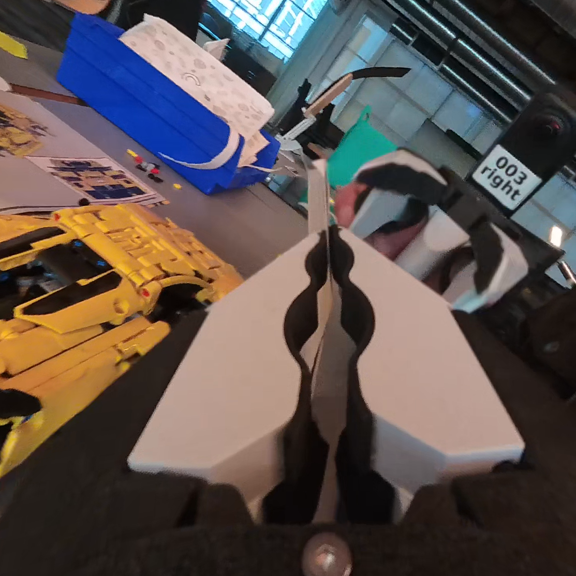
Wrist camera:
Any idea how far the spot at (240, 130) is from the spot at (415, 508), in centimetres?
About 67.6 cm.

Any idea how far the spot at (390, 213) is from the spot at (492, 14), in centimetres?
About 589.1 cm.

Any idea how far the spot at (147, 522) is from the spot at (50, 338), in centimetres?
About 15.3 cm.

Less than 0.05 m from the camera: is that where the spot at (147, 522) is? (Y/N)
N.

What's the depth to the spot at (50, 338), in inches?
About 7.5 in.

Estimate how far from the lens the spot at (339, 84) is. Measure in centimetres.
About 150.2 cm.

